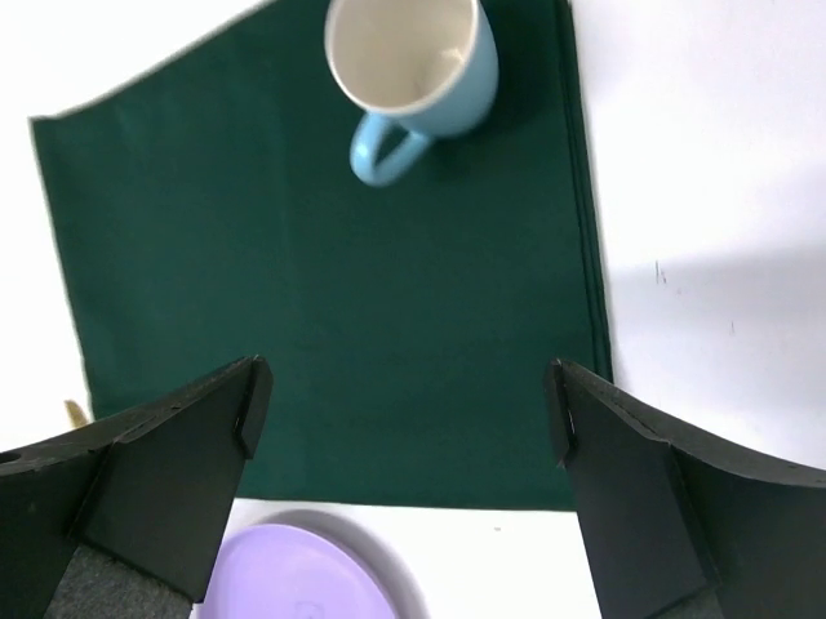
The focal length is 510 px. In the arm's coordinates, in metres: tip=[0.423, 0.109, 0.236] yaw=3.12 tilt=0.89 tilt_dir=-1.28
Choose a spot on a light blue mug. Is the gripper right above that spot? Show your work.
Light blue mug: pixel (414, 61)
Where the gripper would land: (526, 324)
Gap right in the picture ≈ -0.063 m
Gap up in the picture ≈ 0.167 m
Picture right, in the arm's axes = (cos(yaw), sin(yaw)) = (cos(3.12), sin(3.12)) = (-1.000, 0.022)
Picture up, in the arm's axes = (-sin(yaw), cos(yaw)) = (-0.022, -1.000)
Move = gap right · picture right + gap up · picture up = -0.063 · (-1.000, 0.022) + 0.167 · (-0.022, -1.000) = (0.059, -0.168) m
Target = tip + move = (0.423, 0.109) + (0.059, -0.168) = (0.482, -0.059) m
Distance to move = √(0.059² + (-0.168)²) = 0.178 m
Lined up (within 0.02 m)? 0.178 ≥ 0.02, so no
